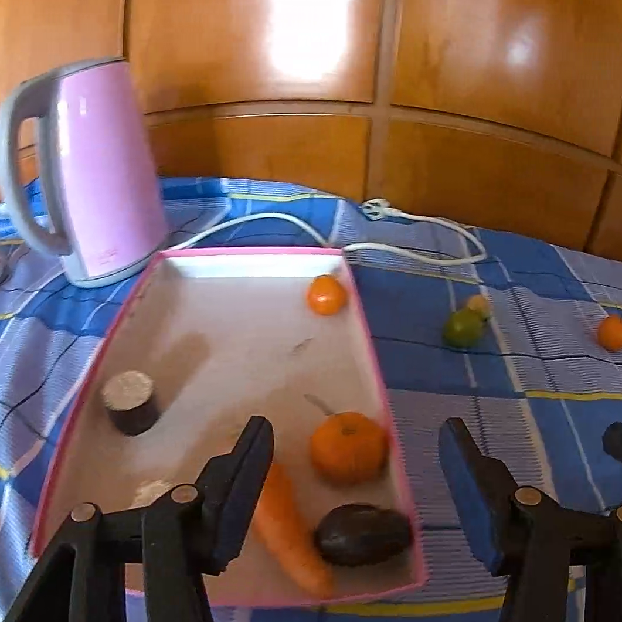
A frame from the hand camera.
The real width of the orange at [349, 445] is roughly 41 millimeters.
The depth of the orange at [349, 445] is 176 millimeters.
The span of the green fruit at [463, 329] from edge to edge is 32 millimeters.
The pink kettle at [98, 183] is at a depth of 267 millimeters.
